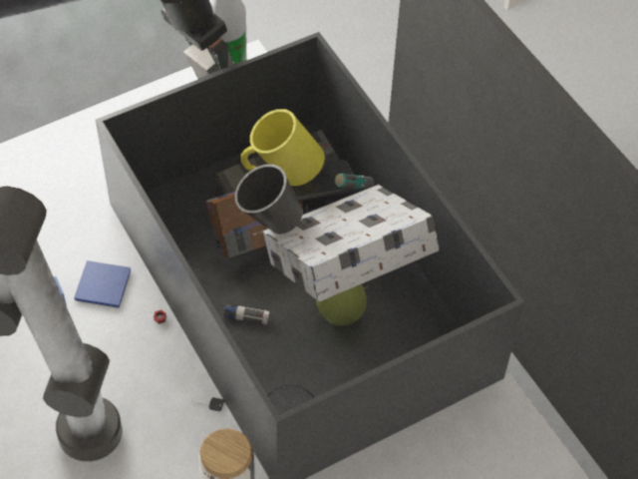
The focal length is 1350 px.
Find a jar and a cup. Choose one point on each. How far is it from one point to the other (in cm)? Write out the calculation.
Jar: pixel (226, 456), depth ≈ 184.3 cm
Cup: pixel (269, 199), depth ≈ 206.5 cm
Offset in the image plane ≈ 36.2 cm
Depth offset = 206.5 - 184.3 = 22.2 cm
Distance = sqrt(offset in the image plane^2 + depth offset^2) = sqrt(36.2^2 + 22.2^2) = 42.5 cm
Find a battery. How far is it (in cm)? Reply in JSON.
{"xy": [354, 182], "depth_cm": 212.9}
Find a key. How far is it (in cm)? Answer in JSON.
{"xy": [211, 403], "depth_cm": 205.4}
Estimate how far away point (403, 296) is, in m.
2.174
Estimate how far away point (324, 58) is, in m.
2.215
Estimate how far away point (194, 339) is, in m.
2.074
